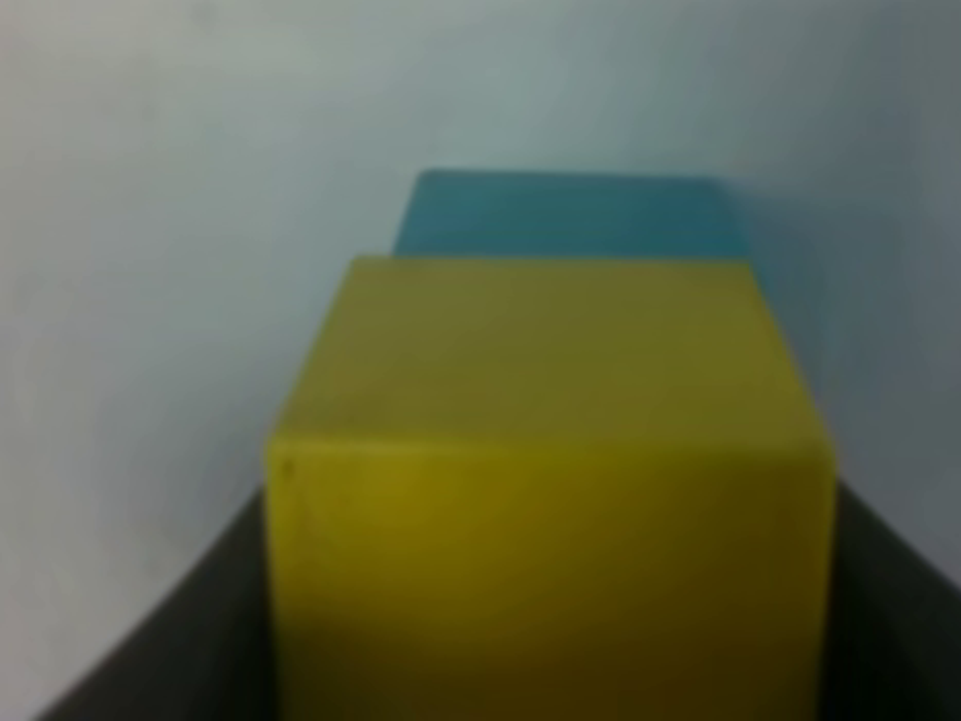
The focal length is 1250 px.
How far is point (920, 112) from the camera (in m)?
0.166
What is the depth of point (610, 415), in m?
0.099
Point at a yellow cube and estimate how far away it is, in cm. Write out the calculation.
Location: (548, 476)
Edges: (268, 489), (834, 489)
Apparent size = 834 − 268 = 566 px
Actual size ≈ 4.3 cm
Depth = focal length × actual size ÷ apparent size = 1250 × 4.3 ÷ 566 = 9.5 cm
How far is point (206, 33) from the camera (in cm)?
16.3
